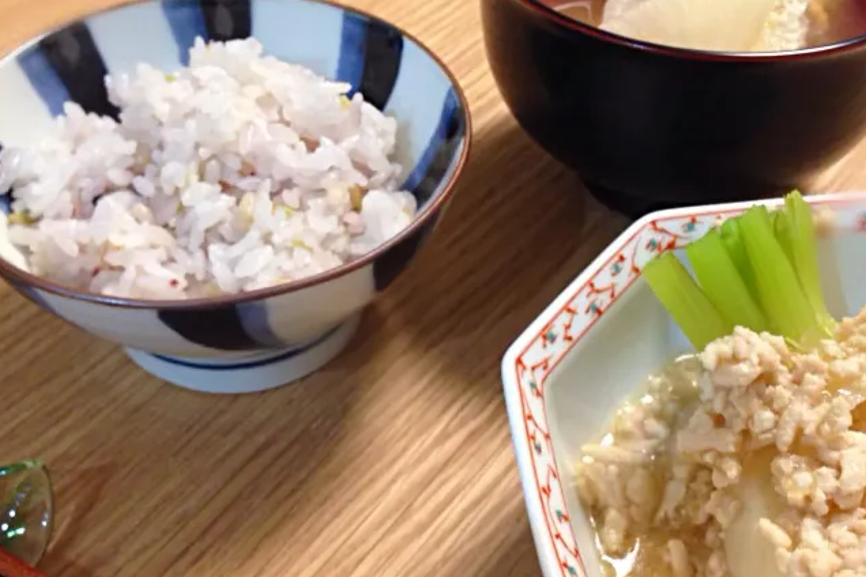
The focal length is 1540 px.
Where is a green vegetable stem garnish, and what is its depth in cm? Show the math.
Location: (748, 278)
Endpoints: (654, 293), (816, 267)
Apparent size = sqrt((816 - 654)^2 + (293 - 267)^2) = 164 px
Real size ≈ 3.2 cm
Distance from the camera = focal length * real size / apparent size = 1540 * 3.2 / 164 = 30.0 cm
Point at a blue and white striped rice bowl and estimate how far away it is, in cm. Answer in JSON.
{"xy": [165, 41], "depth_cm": 36.7}
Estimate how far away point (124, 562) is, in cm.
30.9
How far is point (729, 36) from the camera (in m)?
0.340
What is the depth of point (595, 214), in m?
0.385
